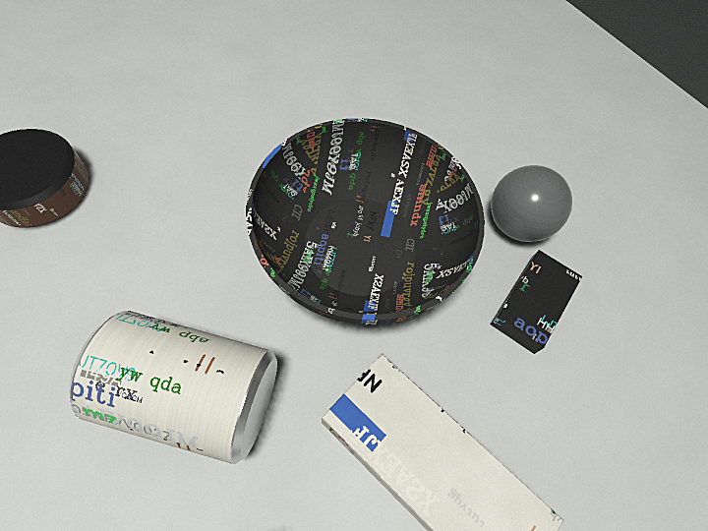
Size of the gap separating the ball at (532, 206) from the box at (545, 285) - 0.3 in
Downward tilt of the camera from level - 63 degrees
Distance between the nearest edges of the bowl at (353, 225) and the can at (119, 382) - 1.5 in
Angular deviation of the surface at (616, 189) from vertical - 90 degrees
